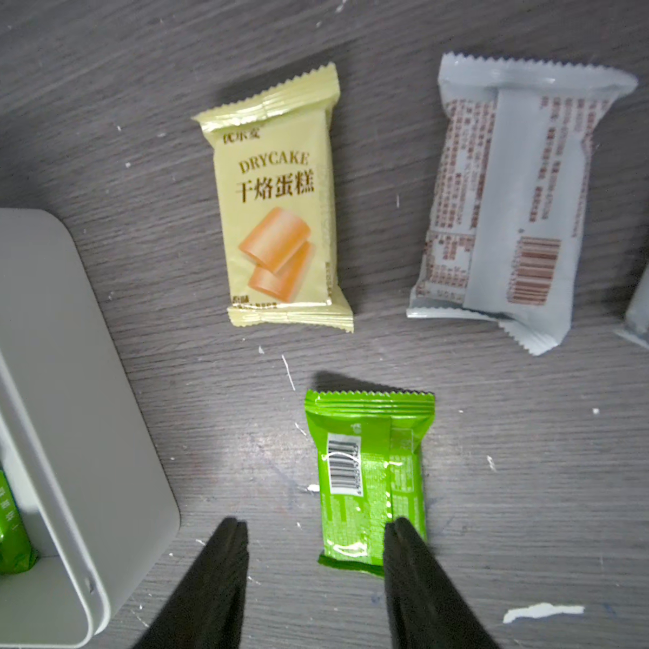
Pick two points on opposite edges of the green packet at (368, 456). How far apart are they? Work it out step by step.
Real size ≈ 7.8 cm
Endpoints: (367, 571), (370, 392)
Size in pixels = √((370 - 367)² + (571 - 392)²) = 179 px
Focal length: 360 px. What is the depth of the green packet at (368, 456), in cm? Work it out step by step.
Distance = focal length · real size / size in pixels = 360 · 7.8 / 179 = 15.7 cm
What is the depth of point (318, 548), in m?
0.189
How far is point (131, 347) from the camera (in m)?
0.189
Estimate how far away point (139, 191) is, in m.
0.167
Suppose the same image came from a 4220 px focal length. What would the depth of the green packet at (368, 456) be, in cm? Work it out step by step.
Distance = focal length · real size / size in pixels = 4220 · 7.8 / 179 = 183.9 cm
